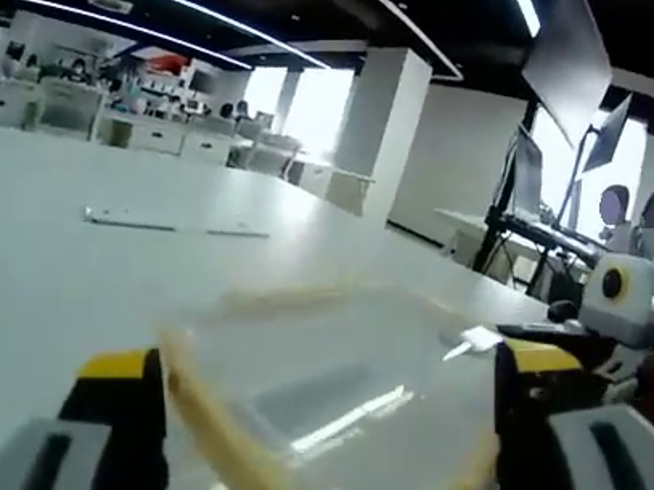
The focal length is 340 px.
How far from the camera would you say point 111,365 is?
0.082 meters

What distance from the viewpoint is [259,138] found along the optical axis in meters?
2.680

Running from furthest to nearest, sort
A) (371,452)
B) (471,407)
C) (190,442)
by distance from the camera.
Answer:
(471,407) > (371,452) > (190,442)

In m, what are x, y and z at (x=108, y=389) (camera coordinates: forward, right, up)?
(0.072, -0.058, -0.042)

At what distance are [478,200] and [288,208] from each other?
438.3 cm

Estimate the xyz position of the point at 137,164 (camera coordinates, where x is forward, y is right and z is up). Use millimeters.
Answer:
(713, -462, 180)

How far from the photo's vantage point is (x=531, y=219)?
2.855 feet

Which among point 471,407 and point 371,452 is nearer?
point 371,452

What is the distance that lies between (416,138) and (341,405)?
5.365 m

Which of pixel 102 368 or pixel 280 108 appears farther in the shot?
pixel 280 108

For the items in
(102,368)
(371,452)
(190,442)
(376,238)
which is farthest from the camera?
(376,238)

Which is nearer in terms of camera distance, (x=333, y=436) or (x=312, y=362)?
(x=333, y=436)

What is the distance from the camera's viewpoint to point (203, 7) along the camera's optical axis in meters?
4.032

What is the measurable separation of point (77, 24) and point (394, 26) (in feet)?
19.223

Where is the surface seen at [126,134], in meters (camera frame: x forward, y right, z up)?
(1.969, -1.410, 0.723)

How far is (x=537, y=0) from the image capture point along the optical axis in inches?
81.00

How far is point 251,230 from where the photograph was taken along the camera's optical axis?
1.825ft

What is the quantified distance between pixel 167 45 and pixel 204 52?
0.782m

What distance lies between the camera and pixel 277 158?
9.301 ft

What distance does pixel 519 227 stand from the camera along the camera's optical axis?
780 millimetres

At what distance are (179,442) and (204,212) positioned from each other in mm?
458

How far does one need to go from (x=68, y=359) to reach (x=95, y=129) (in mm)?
2132

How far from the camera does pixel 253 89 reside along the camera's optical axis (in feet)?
18.420
